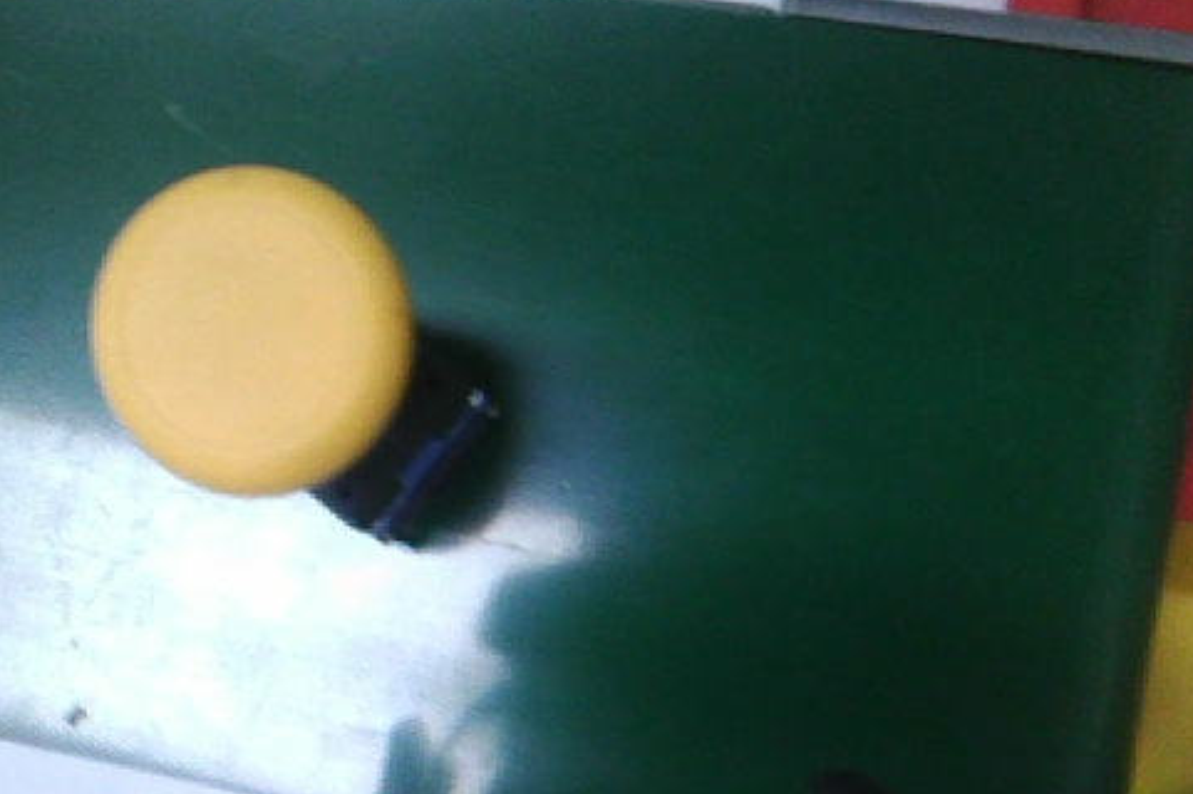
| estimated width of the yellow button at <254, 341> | 39 mm |
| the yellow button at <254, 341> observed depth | 143 mm |
